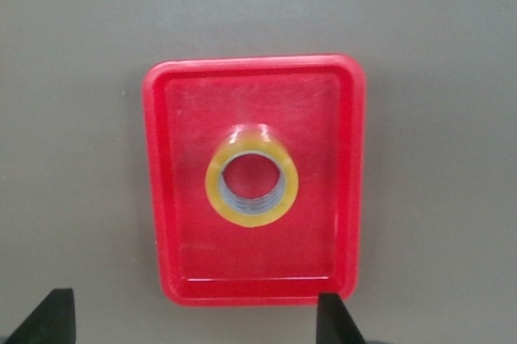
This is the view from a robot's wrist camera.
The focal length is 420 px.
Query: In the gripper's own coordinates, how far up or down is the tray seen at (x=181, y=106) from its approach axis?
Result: up by 7.4 cm
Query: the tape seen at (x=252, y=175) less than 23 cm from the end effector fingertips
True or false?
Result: false
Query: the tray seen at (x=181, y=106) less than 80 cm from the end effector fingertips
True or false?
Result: true
